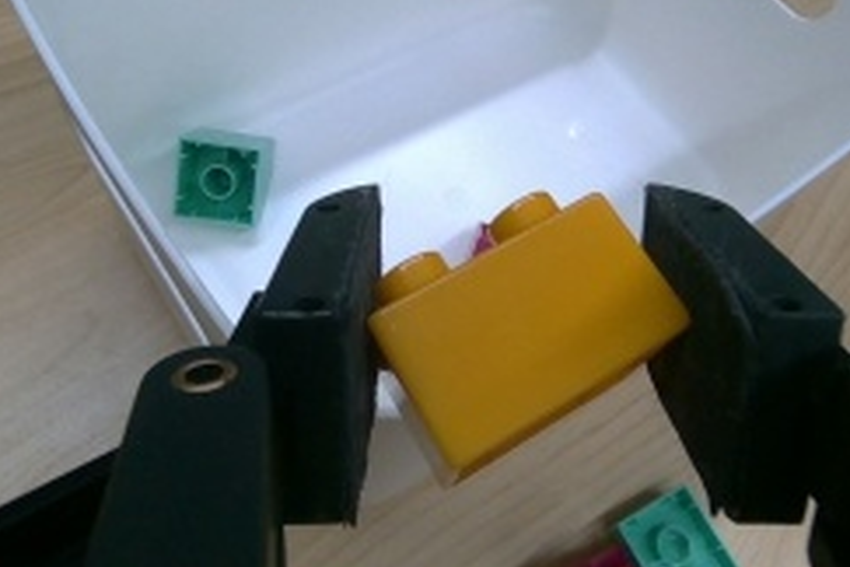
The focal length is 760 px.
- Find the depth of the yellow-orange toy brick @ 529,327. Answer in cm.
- around 8.8 cm
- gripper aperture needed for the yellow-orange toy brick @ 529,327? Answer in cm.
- around 2.1 cm
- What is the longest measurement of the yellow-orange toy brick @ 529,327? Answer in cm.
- around 3.3 cm
